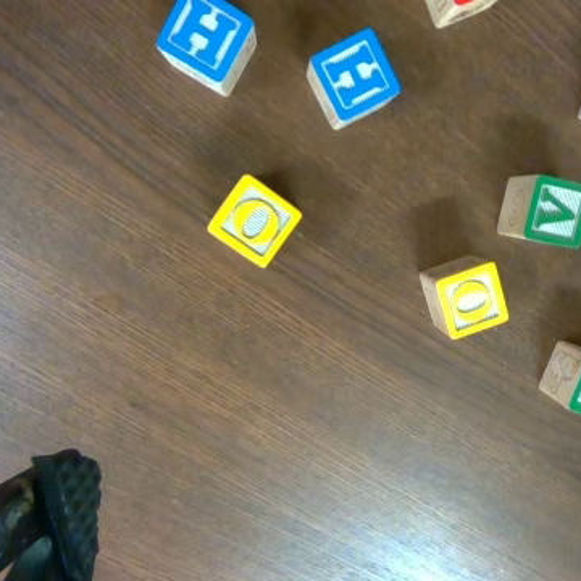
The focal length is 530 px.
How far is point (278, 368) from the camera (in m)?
0.272
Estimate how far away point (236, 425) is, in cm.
27.4
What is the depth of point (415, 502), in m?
0.295
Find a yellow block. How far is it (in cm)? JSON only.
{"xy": [255, 218], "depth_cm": 22.8}
